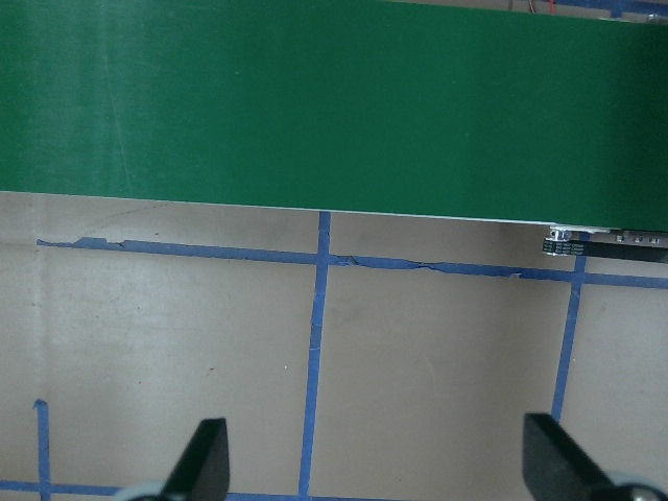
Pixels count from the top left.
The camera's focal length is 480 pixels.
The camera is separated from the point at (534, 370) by 46.4 centimetres.
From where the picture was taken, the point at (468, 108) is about 35.0 centimetres away.
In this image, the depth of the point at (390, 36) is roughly 34.1 centimetres.
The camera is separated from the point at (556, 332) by 45.8 centimetres.
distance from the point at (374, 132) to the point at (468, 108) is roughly 7.0 centimetres
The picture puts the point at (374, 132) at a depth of 35.0 centimetres.
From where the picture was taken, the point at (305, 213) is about 43.0 centimetres away.
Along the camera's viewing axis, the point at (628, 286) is 45.3 centimetres out.
